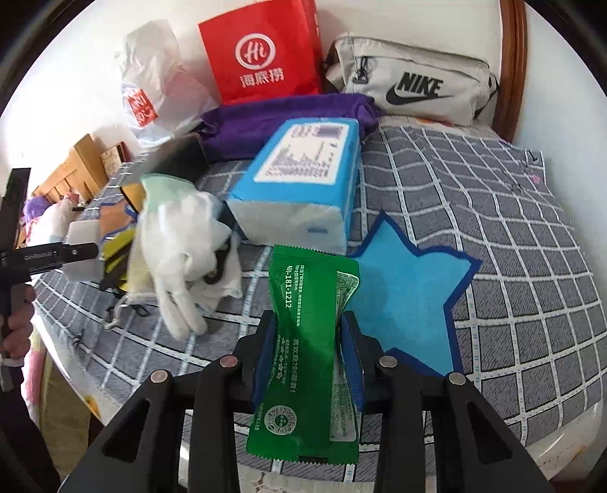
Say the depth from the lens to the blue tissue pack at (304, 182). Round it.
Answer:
Roughly 16cm.
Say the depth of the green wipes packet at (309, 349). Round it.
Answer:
Roughly 10cm.
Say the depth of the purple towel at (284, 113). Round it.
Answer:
Roughly 40cm.
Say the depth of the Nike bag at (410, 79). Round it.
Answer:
Roughly 31cm.
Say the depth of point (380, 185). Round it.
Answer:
Roughly 24cm.
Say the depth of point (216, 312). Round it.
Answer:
Roughly 17cm.
